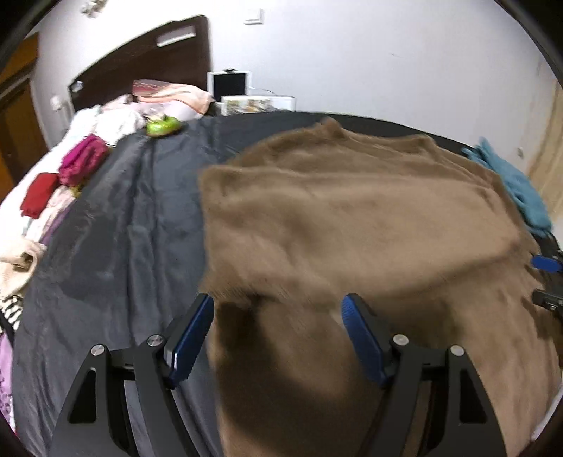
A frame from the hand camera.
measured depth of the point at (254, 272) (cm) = 13.3
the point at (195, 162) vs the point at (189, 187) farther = point at (195, 162)
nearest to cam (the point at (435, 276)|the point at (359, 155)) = point at (435, 276)
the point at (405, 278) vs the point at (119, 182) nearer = point at (405, 278)
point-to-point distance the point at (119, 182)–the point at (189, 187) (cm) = 14.5
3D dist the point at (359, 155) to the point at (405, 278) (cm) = 21.8
